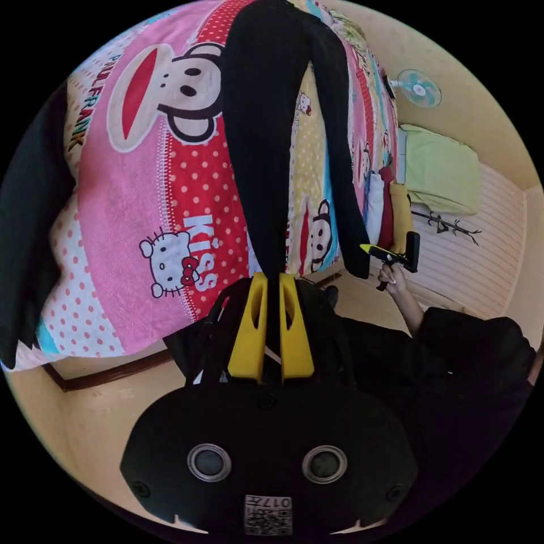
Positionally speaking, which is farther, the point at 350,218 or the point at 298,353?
the point at 350,218

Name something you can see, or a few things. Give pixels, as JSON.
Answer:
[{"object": "black long pants", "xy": [266, 141]}, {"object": "dark garment", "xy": [28, 226]}, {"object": "wall fan", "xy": [418, 88]}, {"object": "pink cartoon-print sheet", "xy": [130, 187]}, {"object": "green cloth", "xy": [445, 170]}]

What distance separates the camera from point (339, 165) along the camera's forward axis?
32.4 cm

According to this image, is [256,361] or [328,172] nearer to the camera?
[256,361]

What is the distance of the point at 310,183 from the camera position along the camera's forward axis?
1.011ft

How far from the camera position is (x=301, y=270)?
1.229 ft

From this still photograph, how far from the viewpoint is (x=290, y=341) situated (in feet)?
0.244

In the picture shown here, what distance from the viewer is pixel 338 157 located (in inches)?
12.25

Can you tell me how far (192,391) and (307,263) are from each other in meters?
0.364

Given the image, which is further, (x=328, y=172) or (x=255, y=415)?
(x=328, y=172)

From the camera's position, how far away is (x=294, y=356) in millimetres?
68

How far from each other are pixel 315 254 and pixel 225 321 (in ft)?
1.148

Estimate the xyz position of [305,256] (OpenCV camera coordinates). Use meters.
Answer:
(0.074, -0.052, 0.368)

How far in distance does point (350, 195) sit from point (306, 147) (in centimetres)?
17.6

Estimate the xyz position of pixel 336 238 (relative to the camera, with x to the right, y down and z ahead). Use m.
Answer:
(0.191, -0.120, 0.453)

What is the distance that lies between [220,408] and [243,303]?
6.1 cm

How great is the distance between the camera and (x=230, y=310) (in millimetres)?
90

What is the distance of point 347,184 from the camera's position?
0.349 metres
